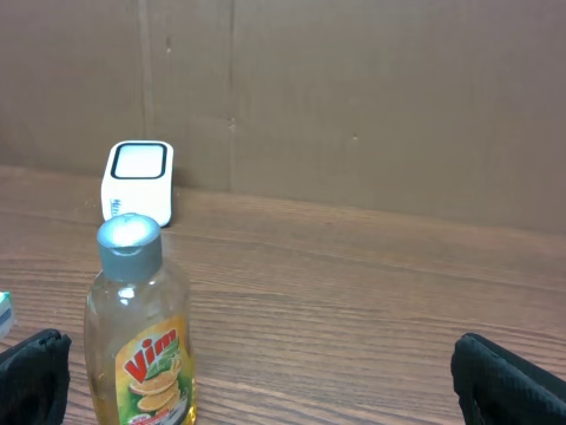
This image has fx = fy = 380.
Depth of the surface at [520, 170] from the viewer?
0.567 meters
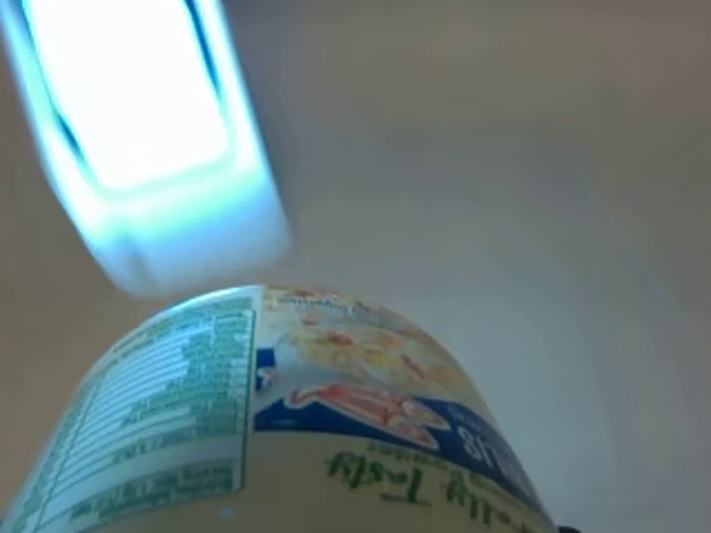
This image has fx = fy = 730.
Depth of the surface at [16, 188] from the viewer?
0.382 meters
